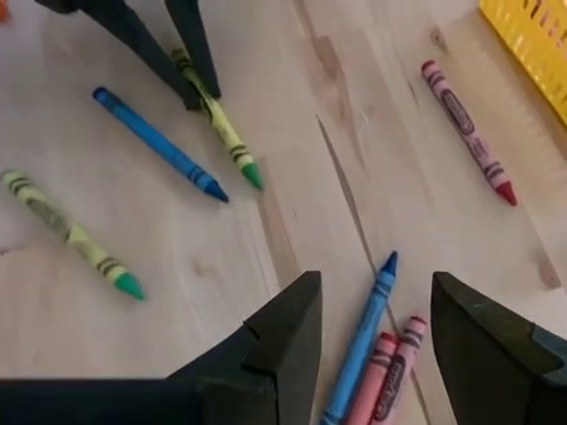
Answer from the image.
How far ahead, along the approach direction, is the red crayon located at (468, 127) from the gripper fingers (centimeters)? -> 12.6 cm
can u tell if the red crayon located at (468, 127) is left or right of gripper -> right
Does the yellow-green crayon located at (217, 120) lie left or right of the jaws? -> left
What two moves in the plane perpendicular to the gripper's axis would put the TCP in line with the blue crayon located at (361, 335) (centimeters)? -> 0.4 cm left / 5.5 cm down
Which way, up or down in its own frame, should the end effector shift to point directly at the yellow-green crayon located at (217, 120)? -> up
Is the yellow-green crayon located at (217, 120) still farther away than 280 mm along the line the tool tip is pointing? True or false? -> false
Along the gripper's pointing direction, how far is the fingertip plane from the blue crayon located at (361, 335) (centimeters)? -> 5.8 cm
